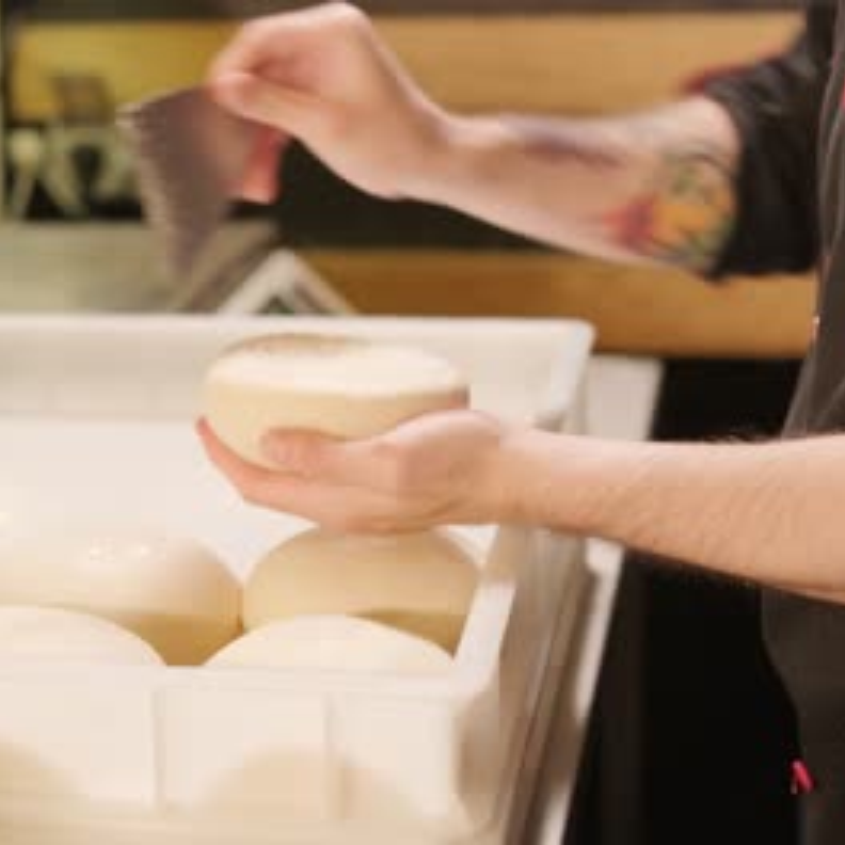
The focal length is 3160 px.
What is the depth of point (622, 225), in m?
1.899
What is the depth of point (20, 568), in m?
1.616
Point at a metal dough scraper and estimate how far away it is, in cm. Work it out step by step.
Position in the image: (187, 168)
Edges: (187, 91), (187, 273)
Size in pixels = 273 - 91 = 182 px
True size ~ 9.9 cm
Depth = focal length * true size / size in pixels = 3160 * 9.9 / 182 = 171.9 cm
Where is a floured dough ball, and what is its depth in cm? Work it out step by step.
Position in the image: (321, 388)
Edges: (206, 398), (462, 379)
Size in pixels = sqrt((462 - 206)**2 + (398 - 379)**2) = 257 px
True size ~ 12.8 cm
Depth = focal length * true size / size in pixels = 3160 * 12.8 / 257 = 157.4 cm
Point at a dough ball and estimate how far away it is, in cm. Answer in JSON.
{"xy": [123, 584], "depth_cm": 158.8}
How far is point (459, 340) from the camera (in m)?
1.946
